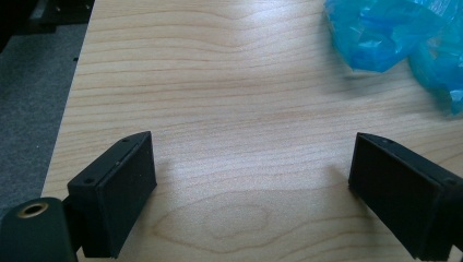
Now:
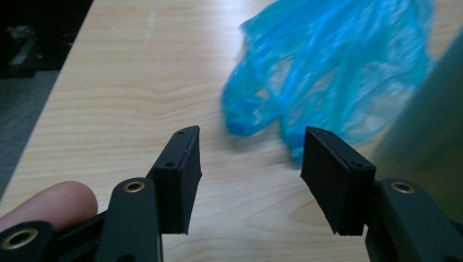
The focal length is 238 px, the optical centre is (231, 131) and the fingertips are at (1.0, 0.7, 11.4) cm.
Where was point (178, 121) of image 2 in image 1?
[264, 55]
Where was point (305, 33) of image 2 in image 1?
out of view
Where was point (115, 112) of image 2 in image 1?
[176, 45]
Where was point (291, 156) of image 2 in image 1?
[444, 101]
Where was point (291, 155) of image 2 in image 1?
[445, 99]
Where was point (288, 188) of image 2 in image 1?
[443, 147]
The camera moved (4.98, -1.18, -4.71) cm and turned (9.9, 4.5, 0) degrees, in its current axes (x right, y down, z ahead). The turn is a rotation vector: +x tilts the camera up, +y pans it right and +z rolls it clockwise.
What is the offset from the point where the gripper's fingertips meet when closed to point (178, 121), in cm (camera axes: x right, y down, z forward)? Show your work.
In image 1: (264, 55)
Lens distortion: small
Corrected for the turn = (264, 55) rotated by (-9.9, -4.5, 0) degrees = (244, 99)
Parallax in x = 244 - 178 = 66 px
Pixels from centre = 244 - 231 = 13 px
Depth = (focal length * move right - pixels from centre * move ahead) / parallax = (238 * 4.98 - 13 * (-4.71)) / 66 = (1185.24 - (-61.23)) / 66 = 1246.47 / 66 = 18.9 cm
Right of the camera = (x - centre x) * depth / focal length = (178 - 231) * 18.9 / 238 = -4.2 cm
Down from the camera = (y - centre y) * depth / focal length = (121 - 131) * 18.9 / 238 = -0.8 cm
From the fingertips = (right, down, depth) - fingertips = (-4.2, -0.8, 18.9) - (1.0, 0.7, 11.4) = (-5.2, -1.5, 7.5) cm
Is that point where the fingertips would close? no
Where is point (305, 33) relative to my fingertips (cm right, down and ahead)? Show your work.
In image 1: out of view, so can't triangulate
Depth ~ 26.8 cm
Right of the camera = (x - centre x) * depth / focal length = (305 - 231) * 26.8 / 238 = 8.3 cm
Down from the camera = (y - centre y) * depth / focal length = (33 - 131) * 26.8 / 238 = -11.0 cm
From the fingertips = (right, down, depth) - fingertips = (8.3, -11.0, 26.8) - (1.0, 0.7, 11.4) = (7.3, -11.7, 15.4) cm
Is that point where the fingertips would close? no
